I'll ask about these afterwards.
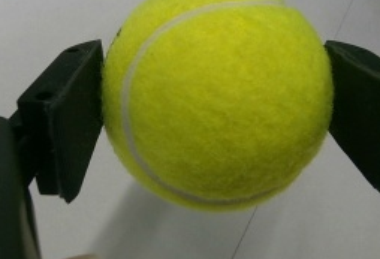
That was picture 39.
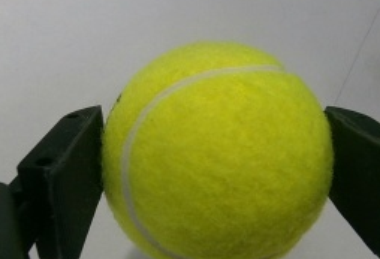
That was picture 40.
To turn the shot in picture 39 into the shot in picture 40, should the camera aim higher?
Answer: yes
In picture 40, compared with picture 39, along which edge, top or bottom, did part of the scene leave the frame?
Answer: bottom
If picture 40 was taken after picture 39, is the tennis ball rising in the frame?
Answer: no
